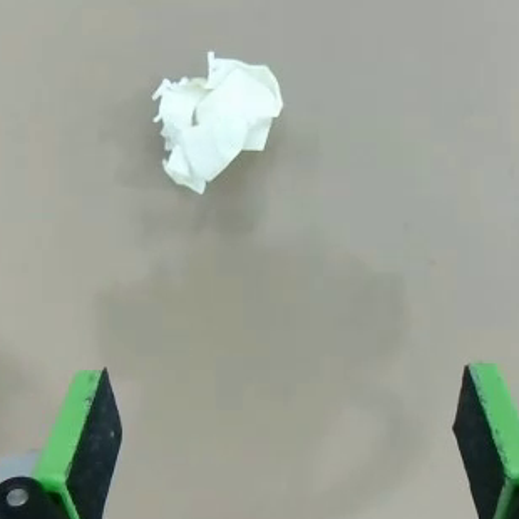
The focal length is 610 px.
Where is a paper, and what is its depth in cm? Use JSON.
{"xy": [216, 116], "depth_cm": 27.9}
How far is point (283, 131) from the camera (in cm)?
31.2
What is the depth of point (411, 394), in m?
0.319
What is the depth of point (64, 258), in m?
0.297
